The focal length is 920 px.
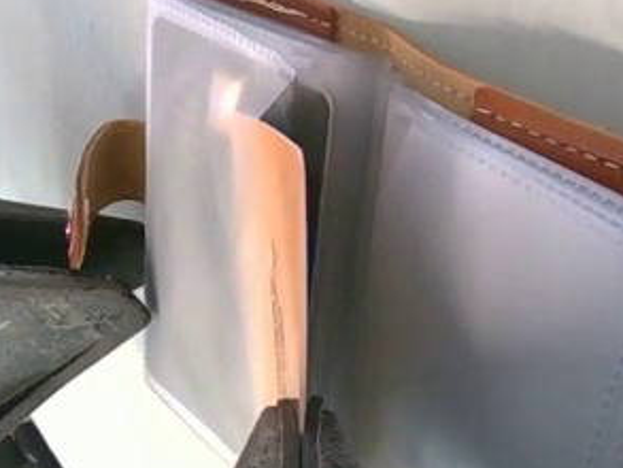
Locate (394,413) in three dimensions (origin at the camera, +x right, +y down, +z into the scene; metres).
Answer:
(0.014, 0.030, 0.152)

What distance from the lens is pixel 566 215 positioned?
0.117m

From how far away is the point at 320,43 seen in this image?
0.519ft

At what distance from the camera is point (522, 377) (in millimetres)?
127

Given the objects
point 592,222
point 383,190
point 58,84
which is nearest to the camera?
point 592,222

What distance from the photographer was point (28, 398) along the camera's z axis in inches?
8.26

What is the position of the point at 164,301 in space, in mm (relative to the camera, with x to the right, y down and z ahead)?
(-33, 15, 204)

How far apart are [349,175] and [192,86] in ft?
0.133

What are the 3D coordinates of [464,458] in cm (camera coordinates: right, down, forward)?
(2.4, 3.5, 13.9)

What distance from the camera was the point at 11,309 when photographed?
201 millimetres

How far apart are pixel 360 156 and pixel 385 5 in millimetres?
24

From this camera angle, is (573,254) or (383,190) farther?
(383,190)

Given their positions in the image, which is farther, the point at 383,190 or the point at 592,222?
the point at 383,190

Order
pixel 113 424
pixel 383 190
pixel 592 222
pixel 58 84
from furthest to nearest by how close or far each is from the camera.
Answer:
pixel 113 424, pixel 58 84, pixel 383 190, pixel 592 222

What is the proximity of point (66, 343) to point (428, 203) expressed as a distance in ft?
0.343

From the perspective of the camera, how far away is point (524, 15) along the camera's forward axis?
0.129 meters

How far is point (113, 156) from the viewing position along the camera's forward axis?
0.209 m

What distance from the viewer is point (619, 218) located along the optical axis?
0.111m

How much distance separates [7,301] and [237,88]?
75 millimetres

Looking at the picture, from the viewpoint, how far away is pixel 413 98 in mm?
141

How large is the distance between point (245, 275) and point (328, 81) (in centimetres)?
4.2

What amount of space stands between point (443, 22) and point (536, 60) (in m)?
0.019
